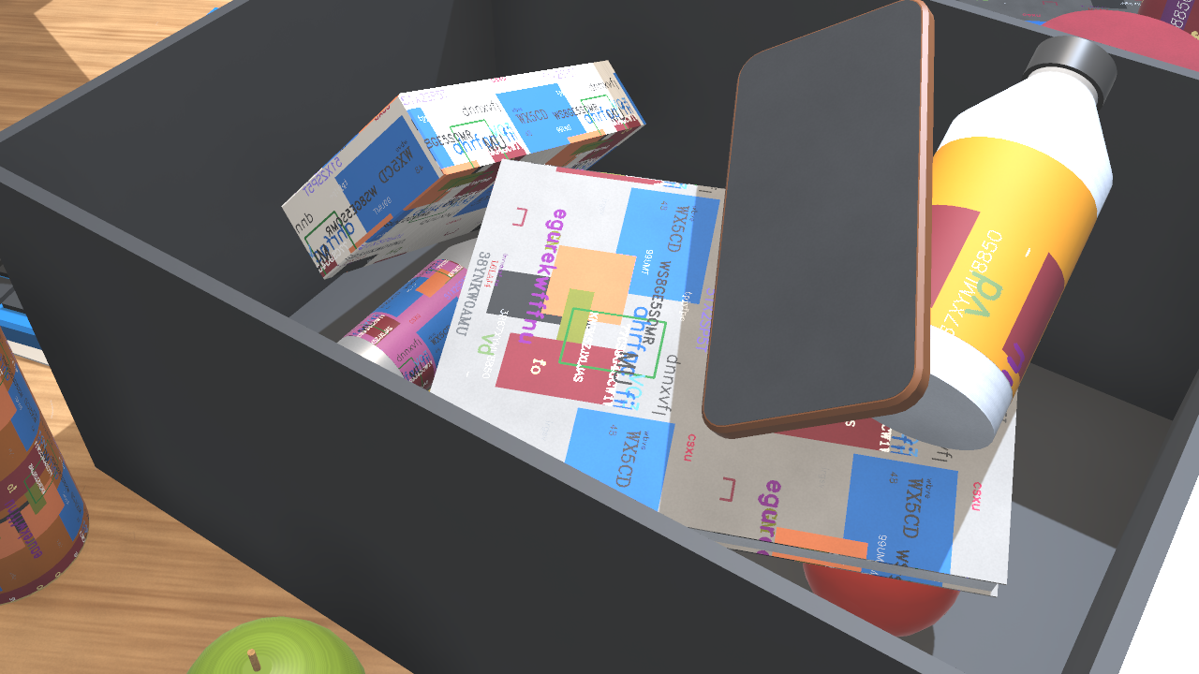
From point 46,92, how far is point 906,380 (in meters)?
0.620

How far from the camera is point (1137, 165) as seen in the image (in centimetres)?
49.4

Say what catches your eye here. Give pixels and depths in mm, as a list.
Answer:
- phone (826, 230): 402 mm
- bottle (1008, 236): 386 mm

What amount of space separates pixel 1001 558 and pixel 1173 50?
0.261 meters

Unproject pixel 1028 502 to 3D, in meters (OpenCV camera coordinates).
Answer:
(0.186, 0.072, 0.525)

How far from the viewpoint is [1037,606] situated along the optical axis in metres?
0.488

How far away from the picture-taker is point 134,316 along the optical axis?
0.417 metres

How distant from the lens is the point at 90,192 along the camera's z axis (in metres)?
0.473

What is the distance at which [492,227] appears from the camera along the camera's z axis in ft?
1.567

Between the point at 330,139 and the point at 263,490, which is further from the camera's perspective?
the point at 330,139

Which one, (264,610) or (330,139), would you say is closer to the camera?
(264,610)

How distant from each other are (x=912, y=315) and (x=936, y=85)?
0.196 metres

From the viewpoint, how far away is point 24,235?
1.409ft

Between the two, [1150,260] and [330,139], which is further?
[330,139]

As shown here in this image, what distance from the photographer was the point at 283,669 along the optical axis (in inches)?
15.88

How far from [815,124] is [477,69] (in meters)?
0.283

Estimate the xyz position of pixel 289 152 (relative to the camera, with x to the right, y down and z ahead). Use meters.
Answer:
(-0.143, -0.086, 0.560)

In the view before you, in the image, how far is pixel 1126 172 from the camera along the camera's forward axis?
499mm
